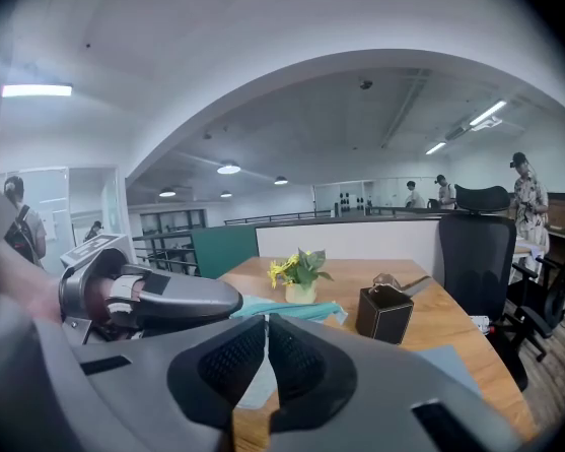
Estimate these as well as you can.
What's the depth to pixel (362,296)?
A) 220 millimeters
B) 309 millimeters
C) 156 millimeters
B
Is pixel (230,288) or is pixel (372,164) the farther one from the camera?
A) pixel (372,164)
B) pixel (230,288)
A
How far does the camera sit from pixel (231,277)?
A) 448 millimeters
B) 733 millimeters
B
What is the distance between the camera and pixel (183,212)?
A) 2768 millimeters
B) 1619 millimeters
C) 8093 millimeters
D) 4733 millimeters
D
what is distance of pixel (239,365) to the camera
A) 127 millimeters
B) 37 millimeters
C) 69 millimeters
C
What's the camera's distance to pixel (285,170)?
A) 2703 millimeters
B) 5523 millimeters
B
